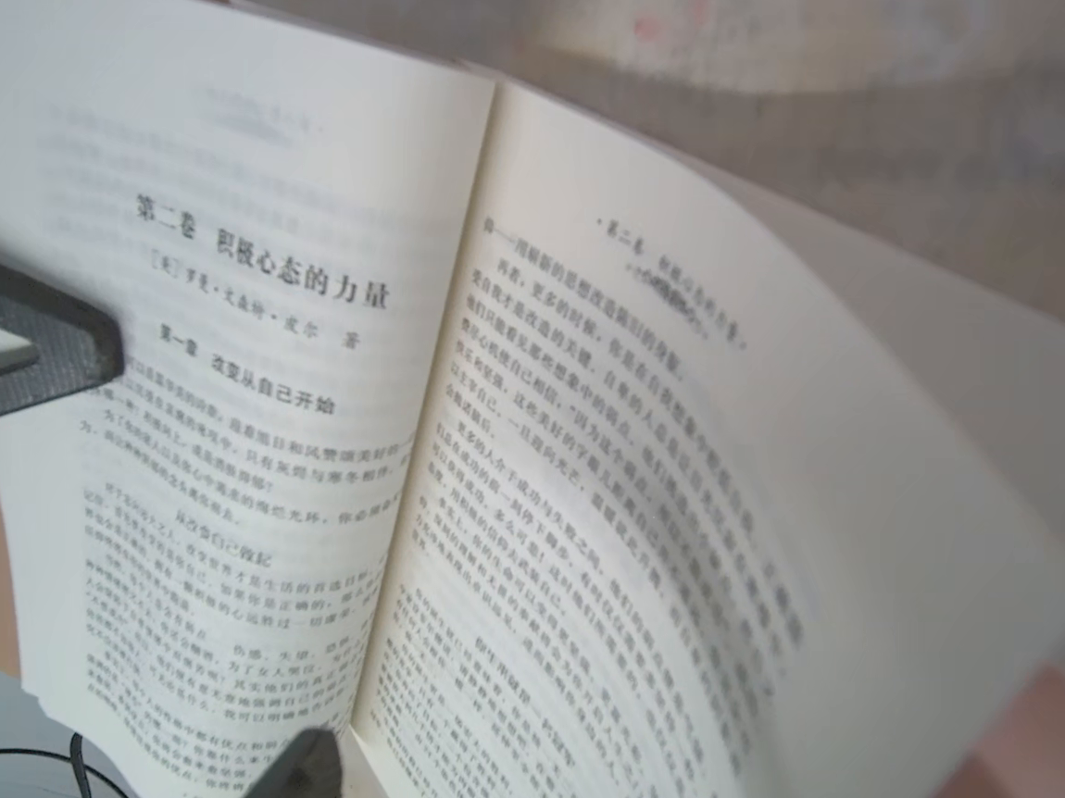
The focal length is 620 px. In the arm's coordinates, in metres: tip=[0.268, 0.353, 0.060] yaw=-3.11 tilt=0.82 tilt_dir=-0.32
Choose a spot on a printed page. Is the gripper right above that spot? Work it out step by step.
Printed page: at (216, 165)
Spot straight below the gripper: (671, 621)
Gap right in the picture ≈ -0.077 m
Gap up in the picture ≈ 0.079 m
Picture right, in the arm's axes = (cos(yaw), sin(yaw)) = (cos(-3.11), sin(-3.11)) = (-1.000, -0.032)
Picture up, in the arm's axes = (-sin(yaw), cos(yaw)) = (0.032, -1.000)
Move = gap right · picture right + gap up · picture up = -0.077 · (-1.000, -0.032) + 0.079 · (0.032, -1.000) = (0.080, -0.077) m
Goal = tip + move = (0.268, 0.353) + (0.080, -0.077) = (0.348, 0.276) m
Distance to move = √(0.080² + (-0.077)²) = 0.111 m
Lined up (within 0.02 m)? 0.111 ≥ 0.02, so no
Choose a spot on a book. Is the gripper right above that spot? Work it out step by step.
Book: at (506, 484)
Spot straight below the gripper: (671, 621)
Gap right in the picture ≈ -0.042 m
Gap up in the picture ≈ 0.015 m
Picture right, in the arm's axes = (cos(yaw), sin(yaw)) = (cos(-3.11), sin(-3.11)) = (-1.000, -0.032)
Picture up, in the arm's axes = (-sin(yaw), cos(yaw)) = (0.032, -1.000)
Move = gap right · picture right + gap up · picture up = -0.042 · (-1.000, -0.032) + 0.015 · (0.032, -1.000) = (0.042, -0.014) m
Goal = tip + move = (0.268, 0.353) + (0.042, -0.014) = (0.310, 0.339) m
Distance to move = √(0.042² + (-0.014)²) = 0.044 m
Lined up (within 0.02 m)? 0.044 ≥ 0.02, so no
